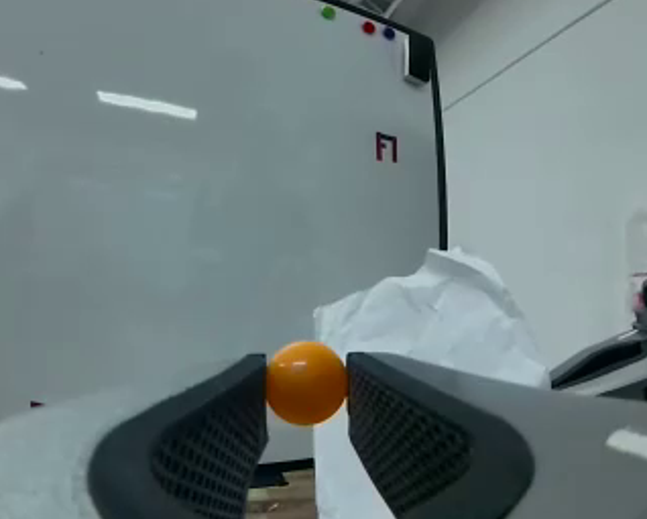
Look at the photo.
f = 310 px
lens-to-small orange ball at x=308, y=381 distance: 10.6 cm.
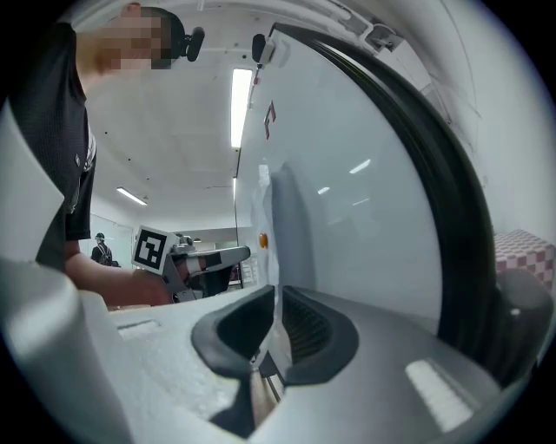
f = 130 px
lens-to-point x=296, y=154 distance: 12.4 cm.
